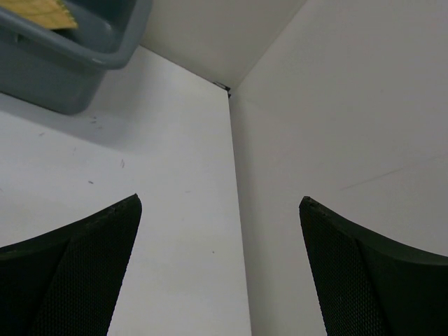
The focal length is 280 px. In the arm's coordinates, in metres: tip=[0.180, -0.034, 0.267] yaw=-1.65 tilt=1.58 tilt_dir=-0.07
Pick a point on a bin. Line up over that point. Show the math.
Bin: at (77, 63)
Going straight down, the gripper lands at: (102, 305)
Offset right in the image ≈ -0.131 m
Offset up in the image ≈ 0.237 m
Image right, in the arm's axes = (cos(yaw), sin(yaw)) = (cos(-1.65), sin(-1.65)) = (-0.079, -0.997)
Image up, in the arm's axes = (-sin(yaw), cos(yaw)) = (0.997, -0.079)
Move = offset right × image right + offset up × image up = -0.131 × (-0.079, -0.997) + 0.237 × (0.997, -0.079) = (0.247, 0.112) m
New position = tip + move = (0.180, -0.034) + (0.247, 0.112) = (0.427, 0.078) m
Length of the move = √(0.247² + 0.112²) = 0.271 m
Lined up before the move (within 0.02 m)? 0.271 ≥ 0.02, so no
